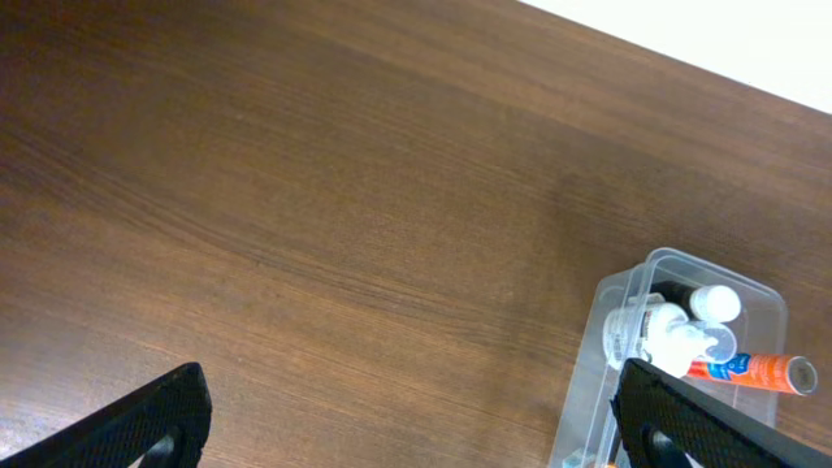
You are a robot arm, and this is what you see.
What's the distance to the container near (x=581, y=407) from the camera position? Report lengths in m.
approx. 0.424 m
left/right + up/down from the tool axis to the container near (x=581, y=407)
Report lengths in m.
0.166 m to the right and 0.271 m down
How far does the arm still need to advance before the fingertips are even with the orange tube near (x=775, y=372)? Report lengths in m.
approx. 0.168 m
How far sideways must you move the gripper to be aligned with the orange tube near (x=775, y=372)? Report lengths in m.
0.271 m to the right
